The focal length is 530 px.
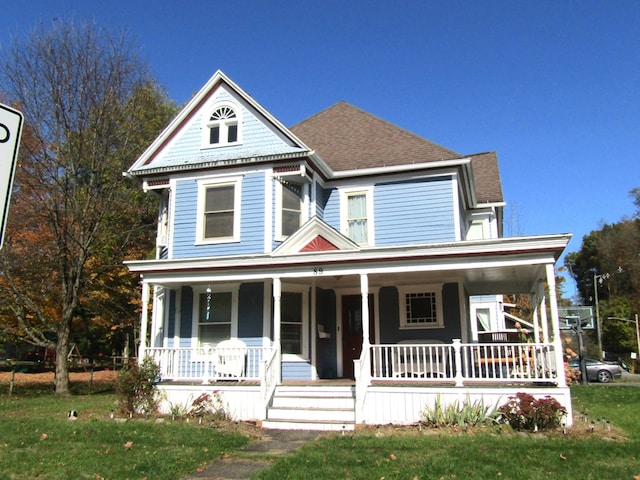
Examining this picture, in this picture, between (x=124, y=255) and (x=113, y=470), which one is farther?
(x=124, y=255)

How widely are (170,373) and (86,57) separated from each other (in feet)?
40.1

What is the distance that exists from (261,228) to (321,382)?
13.9ft

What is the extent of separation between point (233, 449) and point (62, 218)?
13.3m

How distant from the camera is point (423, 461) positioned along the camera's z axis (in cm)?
716

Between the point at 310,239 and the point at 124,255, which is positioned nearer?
the point at 310,239

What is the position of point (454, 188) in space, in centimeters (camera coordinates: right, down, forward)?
(363, -139, 1430)

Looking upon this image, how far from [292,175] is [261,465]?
8334 mm

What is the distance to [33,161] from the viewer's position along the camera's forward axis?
18.1 meters

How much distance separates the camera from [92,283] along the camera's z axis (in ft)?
70.7

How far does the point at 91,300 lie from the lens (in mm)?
22812

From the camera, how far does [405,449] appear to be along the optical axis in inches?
313

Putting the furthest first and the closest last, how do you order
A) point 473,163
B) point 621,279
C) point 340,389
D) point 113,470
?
point 621,279, point 473,163, point 340,389, point 113,470

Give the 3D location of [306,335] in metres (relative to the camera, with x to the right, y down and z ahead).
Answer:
(-0.35, 2.45, 13.55)

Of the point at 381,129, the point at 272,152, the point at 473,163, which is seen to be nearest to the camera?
the point at 272,152

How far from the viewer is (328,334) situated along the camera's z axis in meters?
14.1

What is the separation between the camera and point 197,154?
15.1 m

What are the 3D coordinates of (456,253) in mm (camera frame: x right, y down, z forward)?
(2839, 281, 11008)

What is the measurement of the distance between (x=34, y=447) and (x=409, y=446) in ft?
19.4

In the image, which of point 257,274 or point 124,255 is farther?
point 124,255

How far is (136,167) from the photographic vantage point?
599 inches

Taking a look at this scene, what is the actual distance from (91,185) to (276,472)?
14.6 metres

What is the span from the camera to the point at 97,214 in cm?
1892
